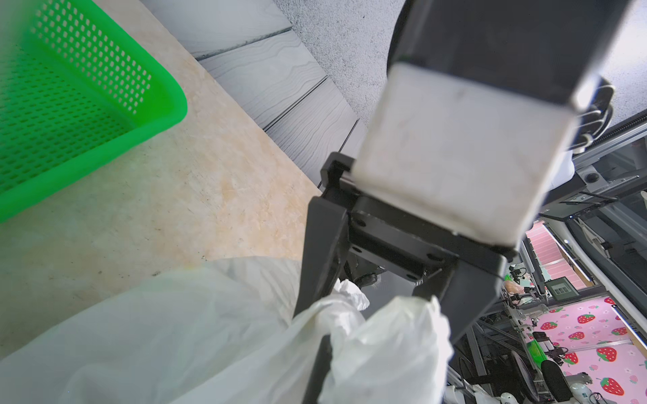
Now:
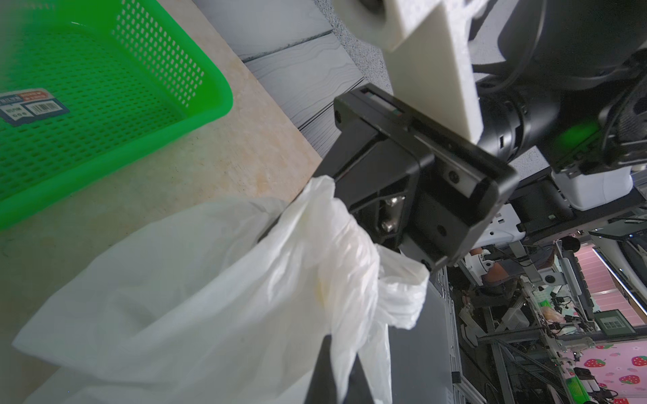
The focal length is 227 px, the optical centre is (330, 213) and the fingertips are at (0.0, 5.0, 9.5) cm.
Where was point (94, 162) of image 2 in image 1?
[25, 187]
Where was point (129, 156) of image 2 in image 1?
[67, 177]
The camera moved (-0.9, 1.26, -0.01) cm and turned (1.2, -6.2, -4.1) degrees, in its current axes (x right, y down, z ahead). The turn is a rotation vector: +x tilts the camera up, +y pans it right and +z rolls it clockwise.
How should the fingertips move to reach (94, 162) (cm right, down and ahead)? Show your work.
In image 1: (25, 187)
Lens distortion: small, but non-square pixels can throw off triangulation
Estimated depth ≈ 20.6 cm
Right of the camera ≈ -21.6 cm
Down from the camera ≈ -4.4 cm
Offset = (right, down, depth) − fingertips = (-21.6, -4.4, 20.6) − (0.0, 5.0, 9.5) = (-21.6, -9.4, 11.1) cm
Between the fingers? no
